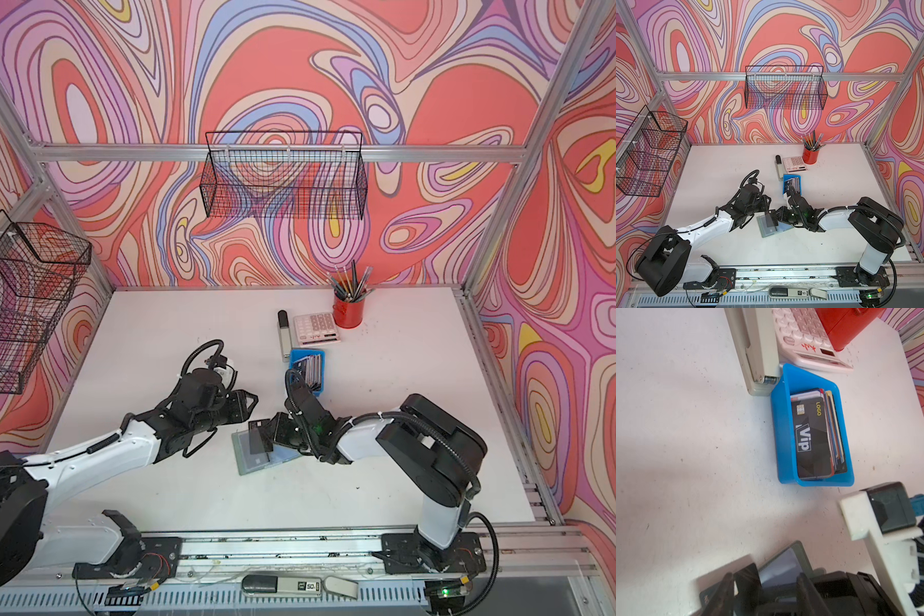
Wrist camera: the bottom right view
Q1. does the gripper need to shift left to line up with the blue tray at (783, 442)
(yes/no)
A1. No.

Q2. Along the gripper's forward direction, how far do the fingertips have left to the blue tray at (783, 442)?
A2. Around 142 mm.

